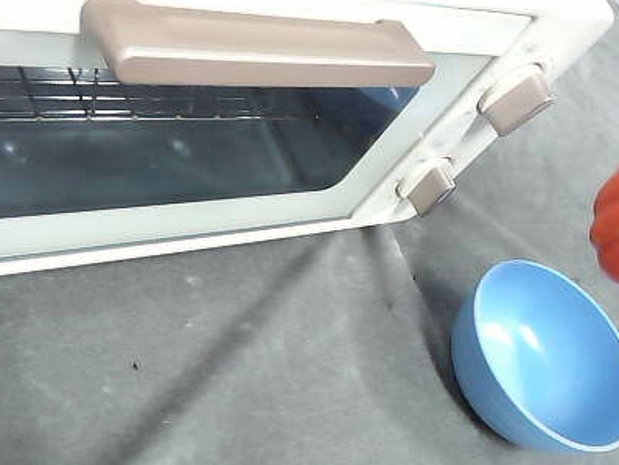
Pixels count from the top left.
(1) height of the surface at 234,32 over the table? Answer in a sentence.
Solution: Its height is 7.7 in.
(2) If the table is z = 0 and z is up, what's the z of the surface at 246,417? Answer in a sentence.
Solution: Its height is 0.0 in.
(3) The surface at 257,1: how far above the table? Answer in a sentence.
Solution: It's 7.8 in up.
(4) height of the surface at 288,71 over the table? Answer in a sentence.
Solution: Its height is 7.5 in.
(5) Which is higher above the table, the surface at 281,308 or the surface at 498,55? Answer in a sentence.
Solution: The surface at 498,55 is higher.
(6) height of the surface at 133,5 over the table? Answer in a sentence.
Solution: It's 7.7 in up.
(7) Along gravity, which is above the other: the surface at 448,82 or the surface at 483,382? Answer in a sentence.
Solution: The surface at 448,82 is higher.
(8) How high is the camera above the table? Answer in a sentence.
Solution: It's 13.4 in up.
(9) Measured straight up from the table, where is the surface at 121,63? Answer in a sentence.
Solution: It's 7.6 in up.
